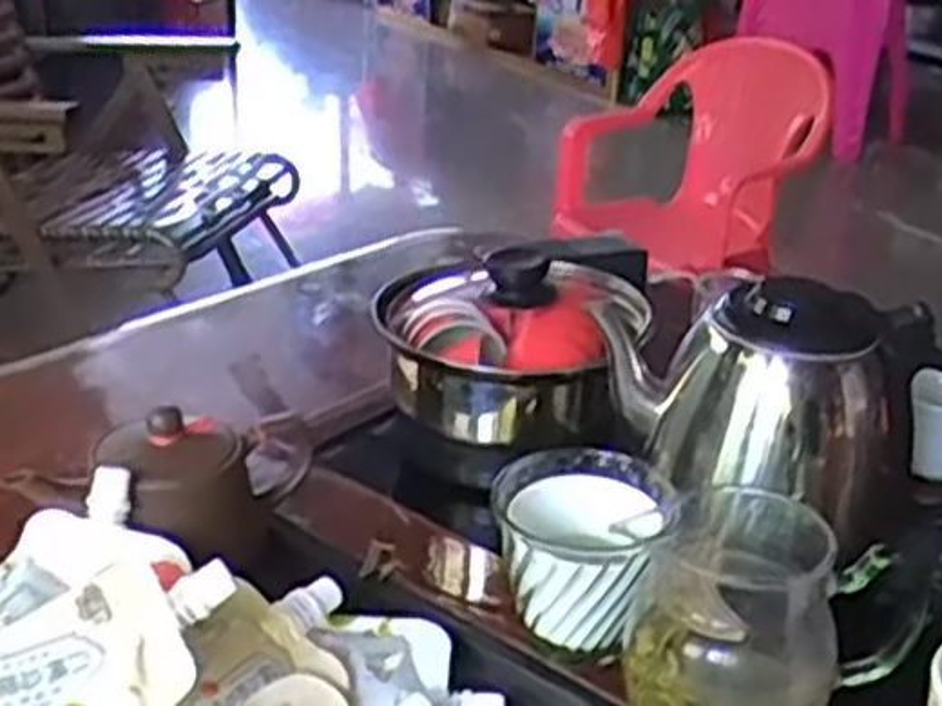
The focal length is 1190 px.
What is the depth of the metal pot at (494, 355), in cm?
70.1
